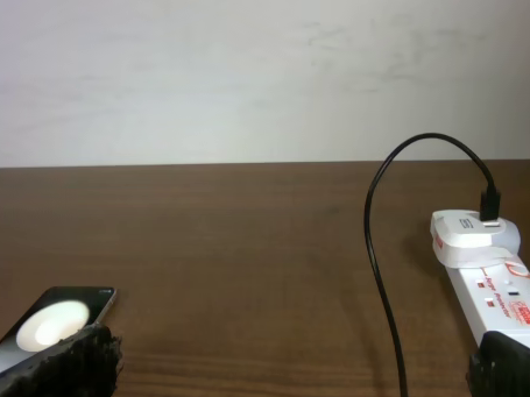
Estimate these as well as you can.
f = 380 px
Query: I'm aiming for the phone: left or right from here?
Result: left
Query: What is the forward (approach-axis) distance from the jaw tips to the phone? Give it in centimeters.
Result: 20.1 cm
